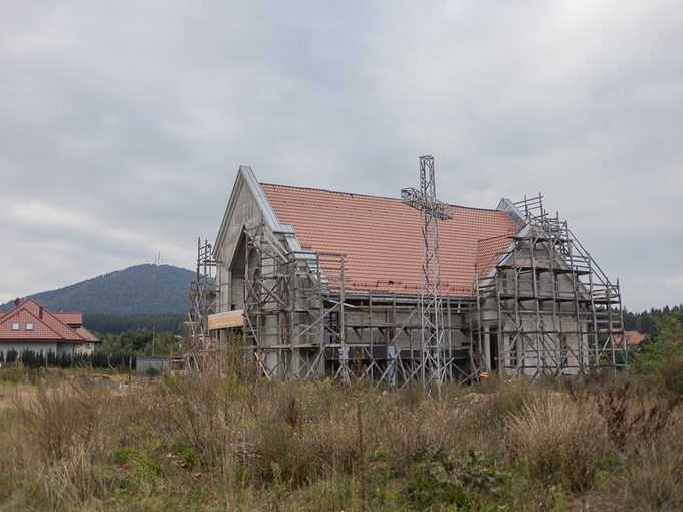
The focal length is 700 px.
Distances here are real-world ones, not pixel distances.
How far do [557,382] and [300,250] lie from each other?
10.8 m

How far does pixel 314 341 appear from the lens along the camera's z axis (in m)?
26.0

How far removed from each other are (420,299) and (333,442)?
18420 mm

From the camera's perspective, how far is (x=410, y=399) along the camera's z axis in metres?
15.3

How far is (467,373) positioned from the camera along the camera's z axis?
28.9m

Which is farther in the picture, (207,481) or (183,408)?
(183,408)

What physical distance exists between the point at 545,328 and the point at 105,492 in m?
25.4

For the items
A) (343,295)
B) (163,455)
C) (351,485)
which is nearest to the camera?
(351,485)

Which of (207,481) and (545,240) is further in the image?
(545,240)

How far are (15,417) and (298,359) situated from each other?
1400 centimetres

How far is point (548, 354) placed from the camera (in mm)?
29184

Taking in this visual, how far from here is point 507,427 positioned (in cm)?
1095

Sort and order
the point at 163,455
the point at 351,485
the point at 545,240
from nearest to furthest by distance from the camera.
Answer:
the point at 351,485, the point at 163,455, the point at 545,240

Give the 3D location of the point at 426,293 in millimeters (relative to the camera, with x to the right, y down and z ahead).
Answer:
(3401, 1510, 27977)

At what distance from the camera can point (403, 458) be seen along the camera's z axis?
9.37 m

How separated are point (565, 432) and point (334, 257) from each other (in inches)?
751

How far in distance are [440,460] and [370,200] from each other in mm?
23909

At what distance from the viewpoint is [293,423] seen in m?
10.6

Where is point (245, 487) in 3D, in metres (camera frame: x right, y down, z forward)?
(-1.18, 2.85, 8.59)

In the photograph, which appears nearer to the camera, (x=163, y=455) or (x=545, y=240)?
(x=163, y=455)

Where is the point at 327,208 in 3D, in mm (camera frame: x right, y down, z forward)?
(-590, -2078, 30455)

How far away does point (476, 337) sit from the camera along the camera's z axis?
2935 cm

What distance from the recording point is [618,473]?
865 centimetres
